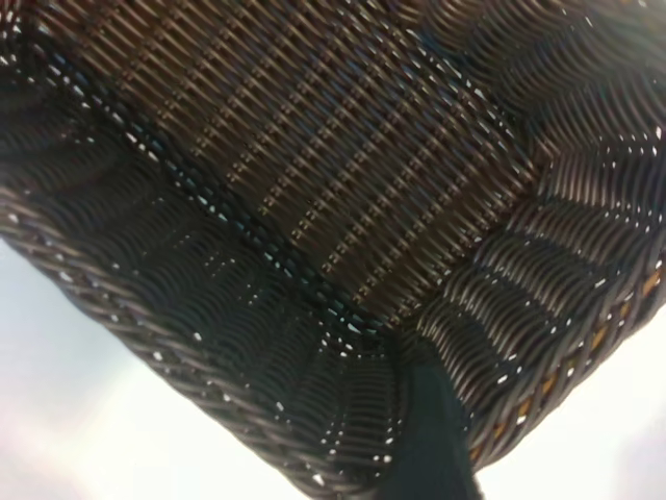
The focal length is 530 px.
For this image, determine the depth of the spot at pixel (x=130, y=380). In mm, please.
Approximately 305 mm.
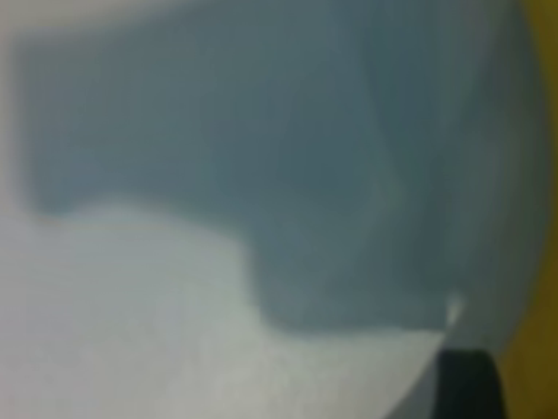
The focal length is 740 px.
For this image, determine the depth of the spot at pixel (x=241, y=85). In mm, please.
Approximately 136 mm.
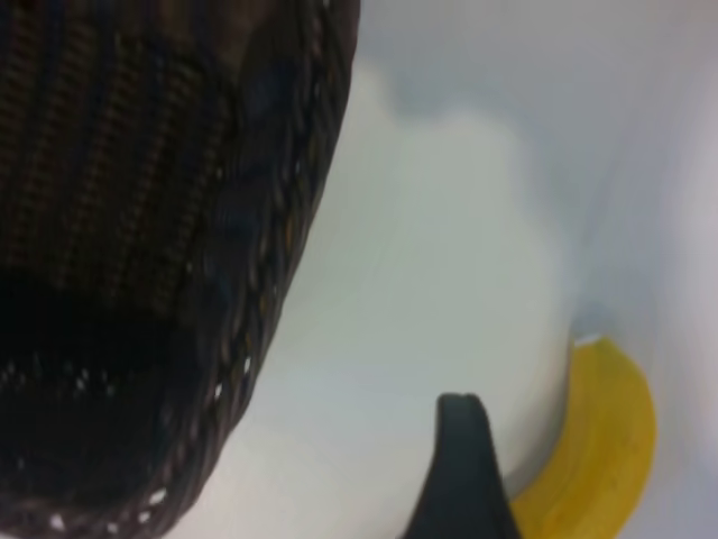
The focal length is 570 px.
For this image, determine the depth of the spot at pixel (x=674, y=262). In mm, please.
Approximately 302 mm.
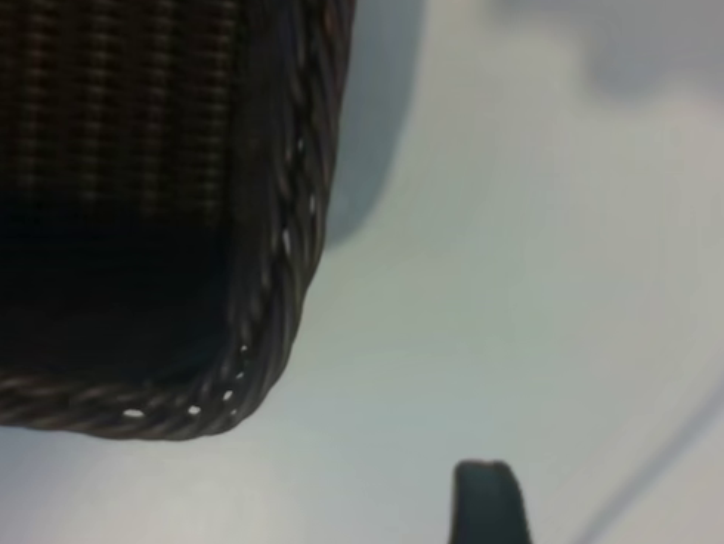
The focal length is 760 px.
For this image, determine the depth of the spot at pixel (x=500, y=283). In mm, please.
Approximately 302 mm.
